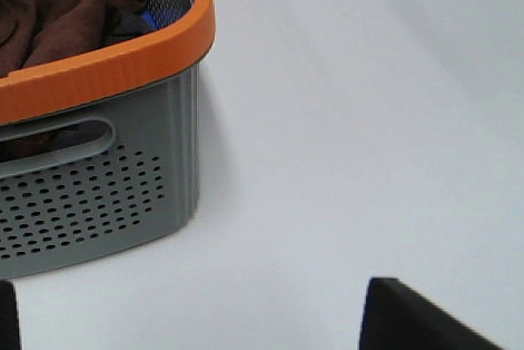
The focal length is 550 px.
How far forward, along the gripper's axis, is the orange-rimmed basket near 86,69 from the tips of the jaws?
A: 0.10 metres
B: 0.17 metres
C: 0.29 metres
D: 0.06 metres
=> B: 0.17 metres
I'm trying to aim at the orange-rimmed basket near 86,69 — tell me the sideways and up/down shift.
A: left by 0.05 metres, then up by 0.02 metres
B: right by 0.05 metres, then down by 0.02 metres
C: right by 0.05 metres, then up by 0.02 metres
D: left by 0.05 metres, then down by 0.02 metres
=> A: left by 0.05 metres, then up by 0.02 metres
